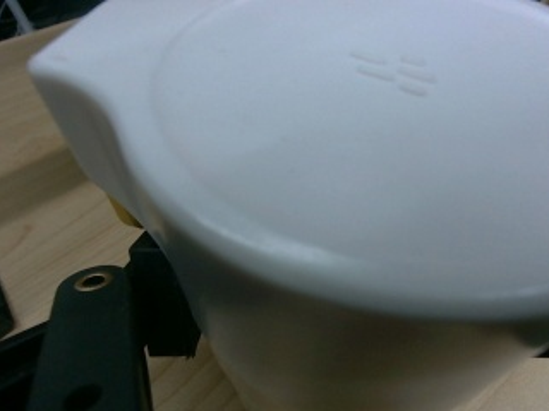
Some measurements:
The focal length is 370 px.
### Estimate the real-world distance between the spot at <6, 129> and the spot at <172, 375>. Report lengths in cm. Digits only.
19.5

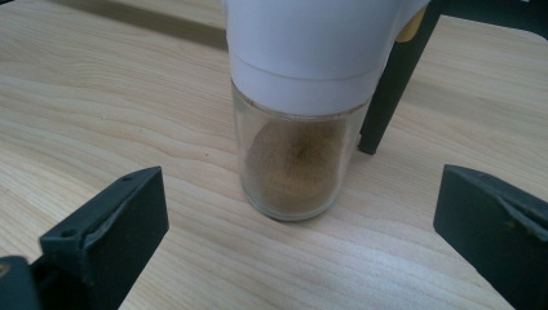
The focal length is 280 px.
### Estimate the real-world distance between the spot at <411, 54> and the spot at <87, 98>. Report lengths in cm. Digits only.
20.9

